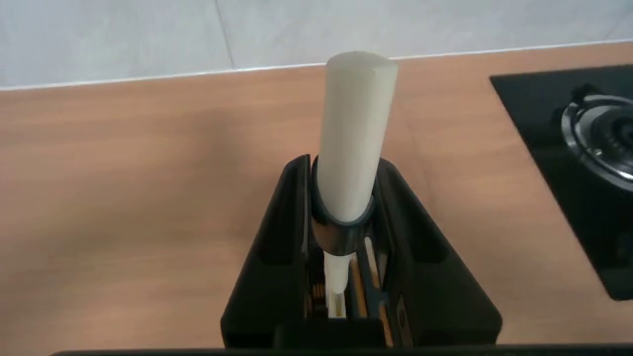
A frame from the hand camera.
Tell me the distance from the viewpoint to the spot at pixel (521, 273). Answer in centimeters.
42.8 cm

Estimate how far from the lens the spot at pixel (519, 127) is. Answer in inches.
21.4 in

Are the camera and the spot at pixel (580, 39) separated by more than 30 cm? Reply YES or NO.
YES

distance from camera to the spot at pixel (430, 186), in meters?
0.488 m

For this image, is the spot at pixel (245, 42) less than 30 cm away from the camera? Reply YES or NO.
NO

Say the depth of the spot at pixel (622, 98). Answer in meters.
0.558 m

